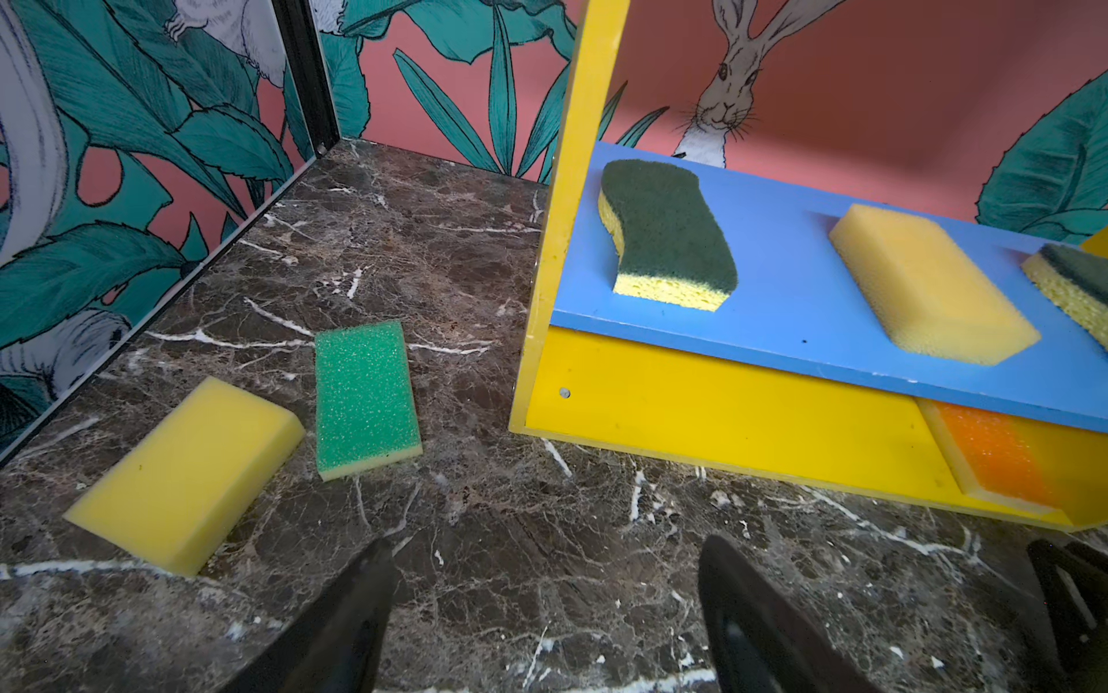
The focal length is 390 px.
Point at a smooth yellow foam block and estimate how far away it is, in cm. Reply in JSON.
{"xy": [167, 503], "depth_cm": 22.9}
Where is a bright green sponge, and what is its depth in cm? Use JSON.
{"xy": [367, 427], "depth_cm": 28.6}
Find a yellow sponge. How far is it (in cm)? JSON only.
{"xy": [944, 311], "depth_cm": 22.0}
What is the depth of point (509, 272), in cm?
43.8
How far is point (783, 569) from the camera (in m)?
0.291
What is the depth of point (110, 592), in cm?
22.5
